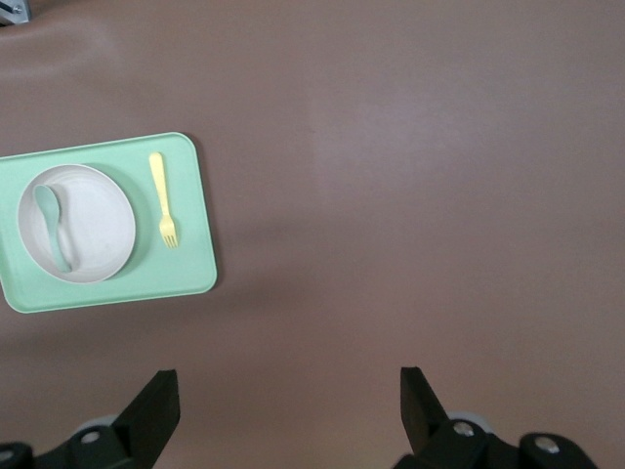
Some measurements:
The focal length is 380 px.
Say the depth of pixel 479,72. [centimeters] 56.7 cm
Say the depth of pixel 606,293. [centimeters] 61.3 cm
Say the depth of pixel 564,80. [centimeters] 56.3 cm
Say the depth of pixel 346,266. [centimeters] 62.8 cm
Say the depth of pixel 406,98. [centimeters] 57.9 cm
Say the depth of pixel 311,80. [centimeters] 58.2 cm
